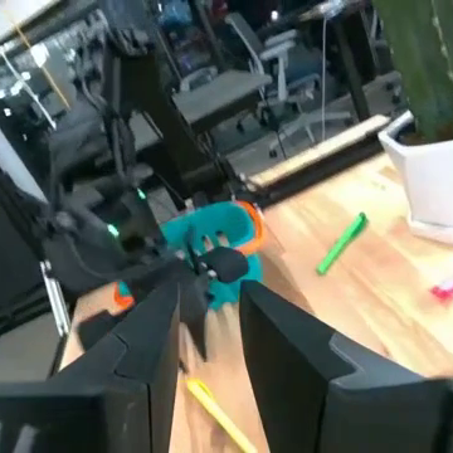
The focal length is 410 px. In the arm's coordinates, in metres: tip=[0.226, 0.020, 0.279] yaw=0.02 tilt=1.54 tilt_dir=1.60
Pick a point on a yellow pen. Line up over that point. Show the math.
Yellow pen: at (196, 388)
Spot straight below the gripper: below the image
Error right in the image ≈ -0.122 m
Error up in the image ≈ 0.283 m
Image right, in the arm's axes = (cos(yaw), sin(yaw)) = (cos(0.02), sin(0.02)) = (1.000, 0.020)
Image up, in the arm's axes = (-sin(yaw), cos(yaw)) = (-0.020, 1.000)
Move = error right * image right + error up * image up = -0.122 * (1.000, 0.020) + 0.283 * (-0.020, 1.000) = (-0.128, 0.281) m
Target = tip + move = (0.226, 0.020) + (-0.128, 0.281) = (0.098, 0.301) m
Distance to move = sqrt((-0.128)^2 + 0.281^2) = 0.309 m
Lined up already (within 0.02 m)? 0.309 >= 0.02, so no
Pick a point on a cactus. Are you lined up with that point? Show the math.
Cactus: at (420, 20)
Spot straight below the gripper: below the image
Error right in the image ≈ 0.250 m
Error up in the image ≈ 0.355 m
Image right, in the arm's axes = (cos(yaw), sin(yaw)) = (cos(0.02), sin(0.02)) = (1.000, 0.020)
Image up, in the arm's axes = (-sin(yaw), cos(yaw)) = (-0.020, 1.000)
Move = error right * image right + error up * image up = 0.250 * (1.000, 0.020) + 0.355 * (-0.020, 1.000) = (0.243, 0.360) m
Target = tip + move = (0.226, 0.020) + (0.243, 0.360) = (0.469, 0.380) m
Distance to move = sqrt(0.243^2 + 0.360^2) = 0.434 m
Lined up (within 0.02 m)? 0.434 >= 0.02, so no
